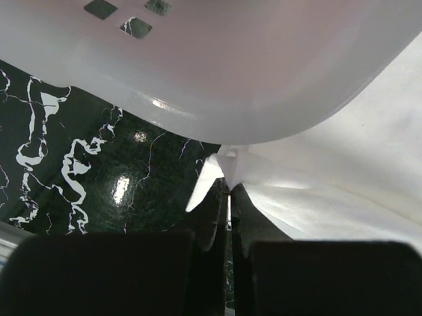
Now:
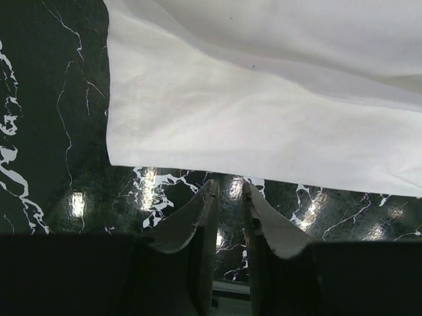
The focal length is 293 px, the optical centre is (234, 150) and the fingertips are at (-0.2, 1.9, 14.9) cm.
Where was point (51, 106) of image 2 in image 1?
[145, 142]
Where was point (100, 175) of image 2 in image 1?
[163, 206]
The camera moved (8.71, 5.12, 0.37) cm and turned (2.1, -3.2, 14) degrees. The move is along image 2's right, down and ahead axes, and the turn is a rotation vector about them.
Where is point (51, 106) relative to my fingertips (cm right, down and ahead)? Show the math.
In image 1: (145, 142)
Lens distortion: small
With the camera's turn undone = (145, 142) rotated by (-2.1, 3.2, -14) degrees = (164, 172)
Parallax in x = 164 − 51 = 113 px
Pixels from centre = 164 − 234 = -70 px
Depth = (focal length × move right − pixels from centre × move ahead) / parallax = (293 × 8.71 − (-70) × 0.37) / 113 = (2552.03 − (-25.9)) / 113 = 2577.93 / 113 = 22.8 cm
Right of the camera ≈ -14.5 cm
Down from the camera ≈ -3.5 cm
Offset = (right, down, depth) − fingertips = (-14.5, -3.5, 22.8) − (-0.2, 1.9, 14.9) = (-14.3, -5.4, 7.9) cm
Between the fingers? no
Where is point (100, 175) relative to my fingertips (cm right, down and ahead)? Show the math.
In image 1: (163, 206)
Lens distortion: small
With the camera's turn undone = (163, 206) rotated by (-2.1, 3.2, -14) degrees = (196, 230)
Parallax in x = 196 − 100 = 96 px
Pixels from centre = 196 − 234 = -38 px
Depth = (focal length × move right − pixels from centre × move ahead) / parallax = (293 × 8.71 − (-38) × 0.37) / 96 = (2552.03 − (-14.06)) / 96 = 2566.09 / 96 = 26.7 cm
Right of the camera = (x − centre x) × depth / focal length = (100 − 234) × 26.7 / 293 = -12.2 cm
Down from the camera = (y − centre y) × depth / focal length = (175 − 150) × 26.7 / 293 = 2.3 cm
Offset = (right, down, depth) − fingertips = (-12.2, 2.3, 26.7) − (-0.2, 1.9, 14.9) = (-12.0, 0.4, 11.8) cm
Between the fingers? no
